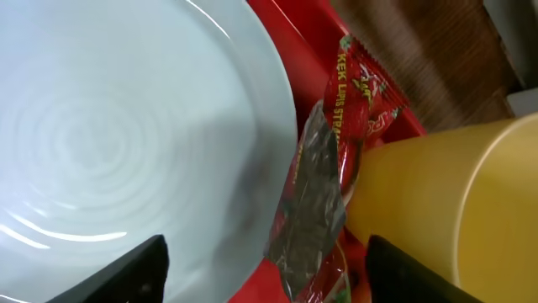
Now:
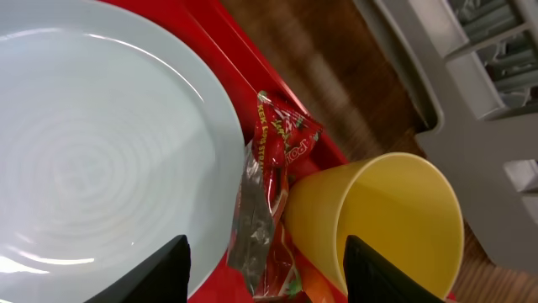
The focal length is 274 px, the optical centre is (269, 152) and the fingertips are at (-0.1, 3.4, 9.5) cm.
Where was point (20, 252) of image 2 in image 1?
[23, 221]
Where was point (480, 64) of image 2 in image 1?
out of view
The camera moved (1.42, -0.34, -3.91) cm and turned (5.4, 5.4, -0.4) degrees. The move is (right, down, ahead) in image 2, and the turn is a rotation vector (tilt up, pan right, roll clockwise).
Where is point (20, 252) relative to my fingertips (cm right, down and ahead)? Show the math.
In image 1: (23, 221)
Lens distortion: small
With the camera's turn undone = (23, 221) rotated by (-5.4, -5.4, 0.4) degrees = (-38, 256)
Shift in x = -38 - 20 = -58 px
Pixels from centre = -38 - 269 = -307 px
Depth = (focal length * move right - pixels from centre * move ahead) / shift = (274 * 1.42 - (-307) * (-3.91)) / (-58) = (389.08 - 1200.37) / (-58) = -811.29 / (-58) = 14.0 cm
Right of the camera ≈ -12.9 cm
Down from the camera ≈ 5.2 cm
Offset = (right, down, depth) - fingertips = (-12.9, 5.2, 14.0) - (-0.1, 3.4, 9.5) = (-12.8, 1.8, 4.5) cm
Between the fingers? no
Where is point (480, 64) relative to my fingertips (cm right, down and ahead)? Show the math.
In image 1: out of view, so can't triangulate
Depth by eye ≈ 17.3 cm
Right of the camera ≈ 13.5 cm
Down from the camera ≈ -5.6 cm
Offset = (right, down, depth) - fingertips = (13.5, -5.6, 17.3) - (-0.1, 3.4, 9.5) = (13.6, -9.0, 7.8) cm
Between the fingers? no
